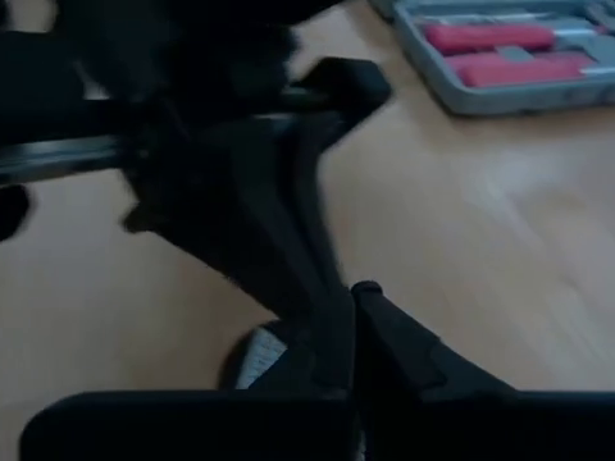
Given the spot at pixel (477, 121) and the spot at pixel (352, 81), return the one farther from the camera. the spot at pixel (477, 121)
Compute the depth of the spot at pixel (45, 360) in camera coordinates. 16.9cm
how far past the spot at pixel (264, 142) is the spot at pixel (414, 237), depth-wise 8.2cm
Depth reading at the spot at pixel (596, 81)? 27.8cm
How far is the spot at pixel (414, 237) located from the spot at pixel (596, 81)? 18.5cm
I need to know: is the spot at pixel (588, 165) over 43cm from the camera? no
